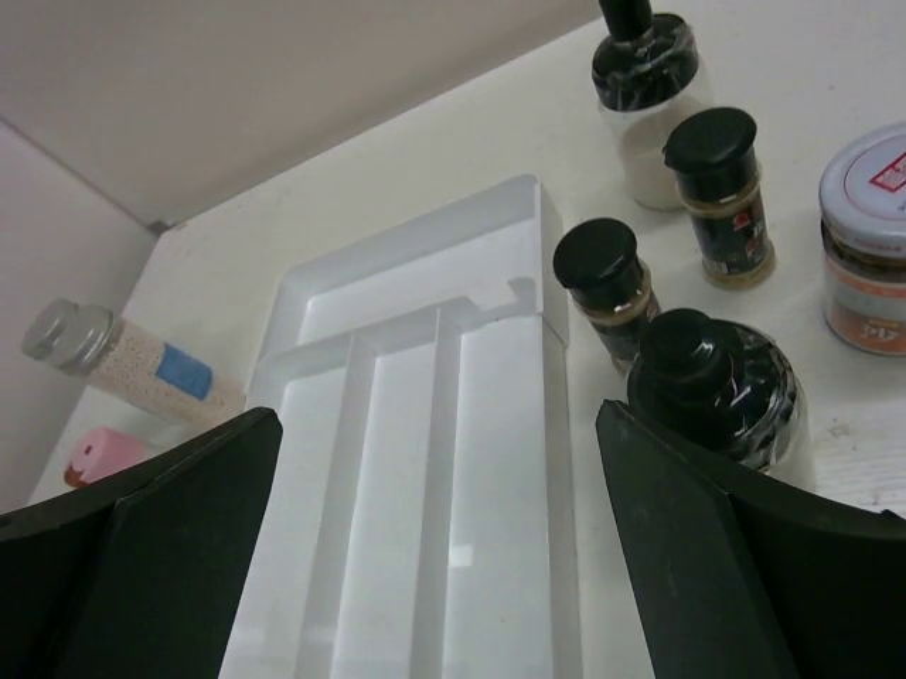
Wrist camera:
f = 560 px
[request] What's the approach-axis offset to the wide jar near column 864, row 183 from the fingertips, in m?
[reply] Approx. 0.107 m
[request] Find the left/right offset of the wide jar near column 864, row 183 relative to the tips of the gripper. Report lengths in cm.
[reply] Right by 16.8 cm
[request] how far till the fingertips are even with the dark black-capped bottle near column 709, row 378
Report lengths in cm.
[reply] Approx. 2.4 cm
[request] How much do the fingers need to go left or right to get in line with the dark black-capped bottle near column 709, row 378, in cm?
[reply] Right by 8.6 cm
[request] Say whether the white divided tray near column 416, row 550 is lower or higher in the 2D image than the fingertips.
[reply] Lower
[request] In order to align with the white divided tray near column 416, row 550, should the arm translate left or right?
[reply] Left
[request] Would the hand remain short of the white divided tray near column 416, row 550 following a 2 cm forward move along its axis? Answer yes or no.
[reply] Yes
